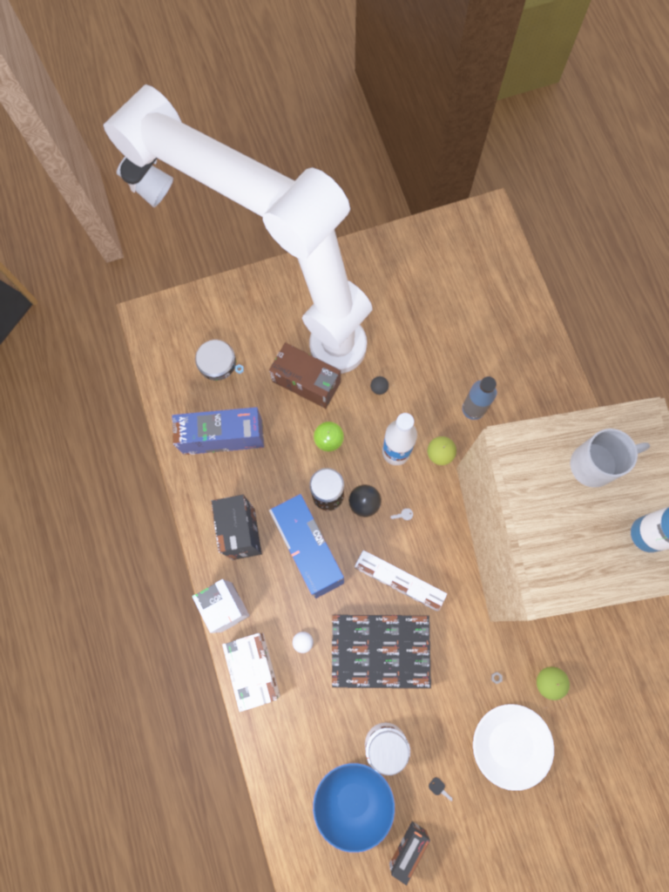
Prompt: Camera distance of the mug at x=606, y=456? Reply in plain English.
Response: That's 1.19 metres.

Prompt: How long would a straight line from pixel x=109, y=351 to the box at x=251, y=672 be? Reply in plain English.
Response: approx 1.49 metres

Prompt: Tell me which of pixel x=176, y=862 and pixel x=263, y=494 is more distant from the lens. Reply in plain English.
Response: Pixel x=176, y=862 is more distant.

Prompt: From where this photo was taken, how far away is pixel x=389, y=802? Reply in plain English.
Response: Somewhere near 1.32 metres.

